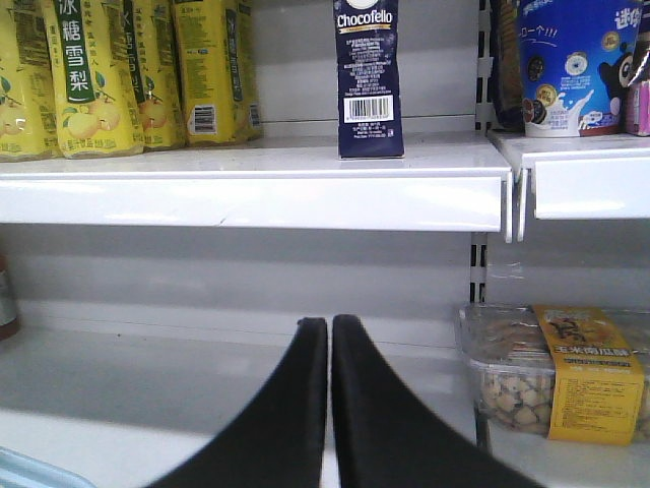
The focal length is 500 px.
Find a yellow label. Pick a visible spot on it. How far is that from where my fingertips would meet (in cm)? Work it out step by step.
Where the fingertips would meet: at (324, 353), depth: about 12.0 cm
Yellow label: at (599, 373), depth: about 44.8 cm
Forward = object depth - fingertip depth = 44.8 - 12.0 = 32.8 cm
Right of the fingertips: about 24.4 cm
Down from the fingertips: about 9.9 cm
Distance = sqrt(forward^2 + right^2 + down^2) = sqrt(32.8^2 + 24.4^2 + 9.9^2) = 42.1 cm
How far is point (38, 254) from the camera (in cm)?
80.6
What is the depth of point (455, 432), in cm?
7.3
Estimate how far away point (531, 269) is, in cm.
60.3
